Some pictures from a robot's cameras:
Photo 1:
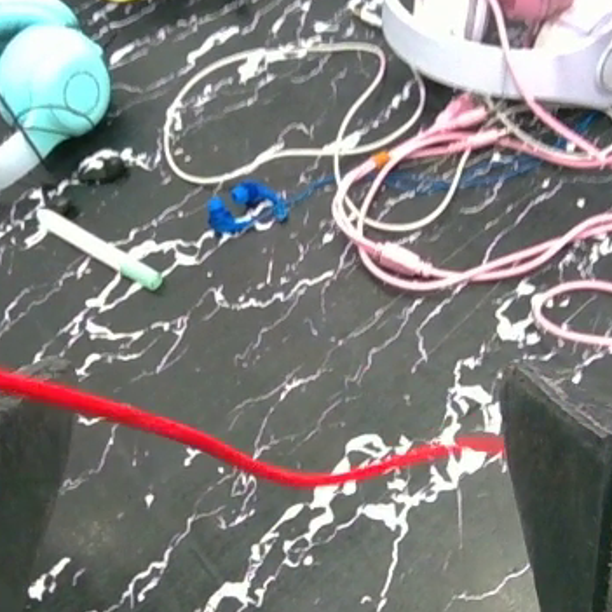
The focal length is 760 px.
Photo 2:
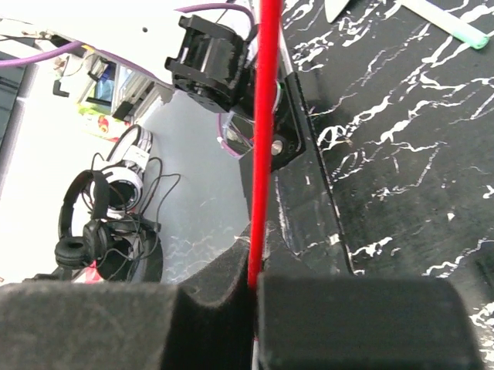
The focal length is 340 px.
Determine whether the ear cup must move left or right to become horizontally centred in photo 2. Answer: right
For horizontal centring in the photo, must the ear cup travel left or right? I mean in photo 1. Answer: right
